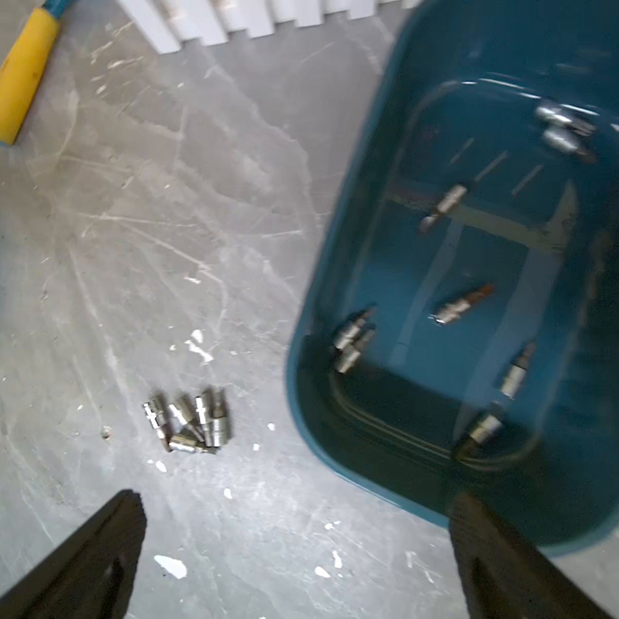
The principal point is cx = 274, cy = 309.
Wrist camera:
position of the yellow handle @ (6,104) wrt camera, x right, y forward, z up, units centimetres? (-22.1, 27.1, 14.9)
